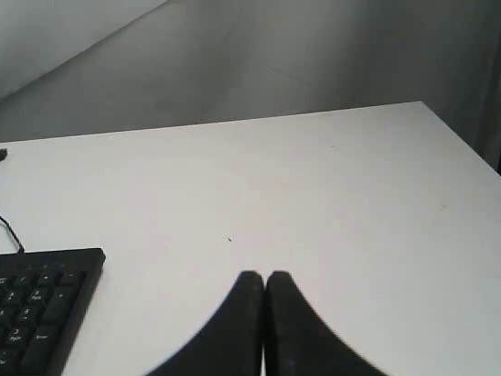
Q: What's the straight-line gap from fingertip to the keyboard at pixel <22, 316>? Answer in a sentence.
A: The distance from the fingertips to the keyboard at pixel <22, 316> is 11.3 in.
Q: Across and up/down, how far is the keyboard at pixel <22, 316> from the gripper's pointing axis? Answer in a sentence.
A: To center the keyboard at pixel <22, 316> on the tool axis, the gripper moves 6.9 in to the left and 5.0 in down.
